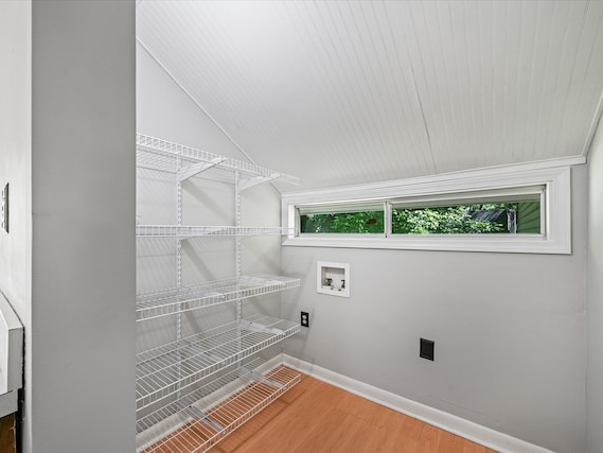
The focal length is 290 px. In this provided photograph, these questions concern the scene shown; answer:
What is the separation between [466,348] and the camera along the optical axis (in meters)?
1.75

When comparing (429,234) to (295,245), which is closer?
(429,234)

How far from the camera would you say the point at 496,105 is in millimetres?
1329

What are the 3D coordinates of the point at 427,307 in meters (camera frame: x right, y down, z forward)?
(0.80, 0.51, 1.87)

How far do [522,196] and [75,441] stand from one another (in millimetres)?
2153

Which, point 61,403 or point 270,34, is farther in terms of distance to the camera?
point 270,34

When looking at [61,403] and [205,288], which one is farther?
[205,288]

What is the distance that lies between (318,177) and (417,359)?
141cm

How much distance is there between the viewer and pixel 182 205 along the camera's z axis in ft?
5.81

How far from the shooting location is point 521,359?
1.61 m

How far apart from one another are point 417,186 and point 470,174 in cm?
30

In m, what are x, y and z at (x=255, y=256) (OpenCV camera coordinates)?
(-0.38, 0.24, 2.32)

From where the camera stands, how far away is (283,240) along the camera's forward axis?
2561 mm

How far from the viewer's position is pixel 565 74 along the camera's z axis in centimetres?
115

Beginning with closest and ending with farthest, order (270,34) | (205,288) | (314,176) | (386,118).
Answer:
(270,34), (386,118), (205,288), (314,176)

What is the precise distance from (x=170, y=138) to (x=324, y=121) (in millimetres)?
932

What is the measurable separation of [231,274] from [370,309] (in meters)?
1.04

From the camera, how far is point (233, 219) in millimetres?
2122

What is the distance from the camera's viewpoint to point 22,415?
474 mm

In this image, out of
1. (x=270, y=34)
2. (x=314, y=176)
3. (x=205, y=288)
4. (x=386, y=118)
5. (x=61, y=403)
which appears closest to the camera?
(x=61, y=403)

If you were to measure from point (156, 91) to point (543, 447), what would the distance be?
2854 mm

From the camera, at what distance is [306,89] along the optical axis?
1.51 meters

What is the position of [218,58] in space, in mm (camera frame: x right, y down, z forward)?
(-440, -883, 1491)
